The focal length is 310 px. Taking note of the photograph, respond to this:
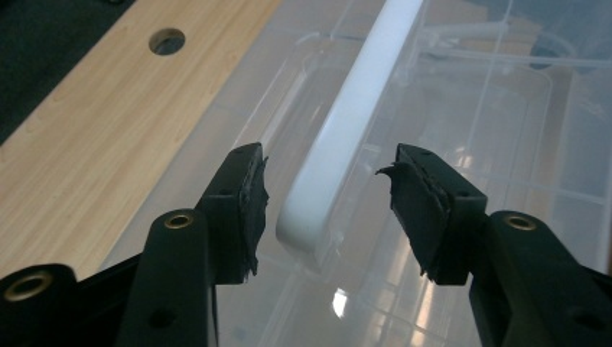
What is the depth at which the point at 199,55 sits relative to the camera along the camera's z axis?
1.367 ft

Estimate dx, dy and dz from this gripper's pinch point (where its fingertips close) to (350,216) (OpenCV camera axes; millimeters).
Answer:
(42, 50, 229)

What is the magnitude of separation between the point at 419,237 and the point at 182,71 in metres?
0.400

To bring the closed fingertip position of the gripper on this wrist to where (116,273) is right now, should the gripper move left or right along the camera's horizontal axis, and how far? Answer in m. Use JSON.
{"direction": "left", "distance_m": 0.046}

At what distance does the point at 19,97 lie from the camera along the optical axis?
1151 millimetres

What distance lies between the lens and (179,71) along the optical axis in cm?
40.7

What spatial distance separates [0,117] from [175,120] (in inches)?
47.30

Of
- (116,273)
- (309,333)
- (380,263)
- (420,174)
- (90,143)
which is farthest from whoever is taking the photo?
(90,143)

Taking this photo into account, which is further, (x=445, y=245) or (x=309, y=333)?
(x=309, y=333)

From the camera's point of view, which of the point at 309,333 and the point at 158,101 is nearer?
the point at 309,333

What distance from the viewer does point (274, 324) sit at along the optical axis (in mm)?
298

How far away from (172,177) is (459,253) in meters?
0.330

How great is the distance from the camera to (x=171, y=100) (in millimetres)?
390

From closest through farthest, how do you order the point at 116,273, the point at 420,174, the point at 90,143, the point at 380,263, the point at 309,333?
the point at 116,273
the point at 420,174
the point at 309,333
the point at 380,263
the point at 90,143

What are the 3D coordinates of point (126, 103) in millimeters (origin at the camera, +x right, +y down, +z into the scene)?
(-223, -87, 387)

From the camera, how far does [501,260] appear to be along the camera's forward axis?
6.6cm

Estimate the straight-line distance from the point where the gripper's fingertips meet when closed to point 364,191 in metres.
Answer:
0.248

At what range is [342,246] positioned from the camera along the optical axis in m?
0.325

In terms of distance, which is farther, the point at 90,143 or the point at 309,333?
the point at 90,143

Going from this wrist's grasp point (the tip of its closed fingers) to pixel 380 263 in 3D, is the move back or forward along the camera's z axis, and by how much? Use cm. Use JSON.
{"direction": "forward", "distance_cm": 21.2}

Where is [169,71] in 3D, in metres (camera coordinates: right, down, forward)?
(-0.178, -0.133, 0.407)

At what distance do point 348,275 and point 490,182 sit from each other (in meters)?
0.187

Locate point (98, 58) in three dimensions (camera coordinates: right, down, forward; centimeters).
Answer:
(-27.6, -15.3, 41.3)

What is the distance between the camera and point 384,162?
0.358 m

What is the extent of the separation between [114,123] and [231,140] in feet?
0.476

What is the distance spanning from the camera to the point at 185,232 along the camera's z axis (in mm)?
70

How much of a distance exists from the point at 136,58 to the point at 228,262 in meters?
0.427
